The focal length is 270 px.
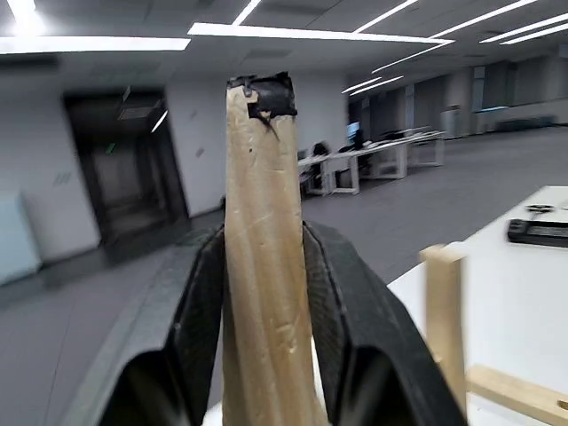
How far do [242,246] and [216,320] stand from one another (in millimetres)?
24

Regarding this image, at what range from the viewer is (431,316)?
0.211m

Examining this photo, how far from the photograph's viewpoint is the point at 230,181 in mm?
93

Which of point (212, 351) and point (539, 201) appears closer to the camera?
point (212, 351)

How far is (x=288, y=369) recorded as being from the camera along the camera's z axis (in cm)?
8.6

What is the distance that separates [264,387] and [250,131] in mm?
84

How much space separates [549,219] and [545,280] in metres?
0.276

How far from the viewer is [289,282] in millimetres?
88

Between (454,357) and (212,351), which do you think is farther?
(454,357)

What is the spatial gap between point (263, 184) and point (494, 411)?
0.359m

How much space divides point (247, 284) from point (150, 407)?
3.9 cm

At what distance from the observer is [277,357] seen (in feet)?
0.280

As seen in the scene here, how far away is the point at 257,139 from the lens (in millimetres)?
92

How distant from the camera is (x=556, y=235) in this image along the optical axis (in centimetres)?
56.0

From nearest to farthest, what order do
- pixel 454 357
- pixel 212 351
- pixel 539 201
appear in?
1. pixel 212 351
2. pixel 454 357
3. pixel 539 201

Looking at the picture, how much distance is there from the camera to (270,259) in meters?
0.088

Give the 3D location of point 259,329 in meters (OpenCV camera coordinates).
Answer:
(-0.006, 0.035, 0.086)

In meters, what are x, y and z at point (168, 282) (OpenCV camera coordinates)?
(-0.027, 0.015, 0.067)

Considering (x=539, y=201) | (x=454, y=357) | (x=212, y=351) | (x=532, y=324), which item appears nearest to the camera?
(x=212, y=351)

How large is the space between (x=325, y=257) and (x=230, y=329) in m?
0.043

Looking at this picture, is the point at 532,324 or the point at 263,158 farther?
the point at 532,324

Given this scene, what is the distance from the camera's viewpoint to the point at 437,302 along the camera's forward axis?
0.677 ft

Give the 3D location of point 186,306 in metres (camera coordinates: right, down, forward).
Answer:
(-0.021, 0.020, 0.063)
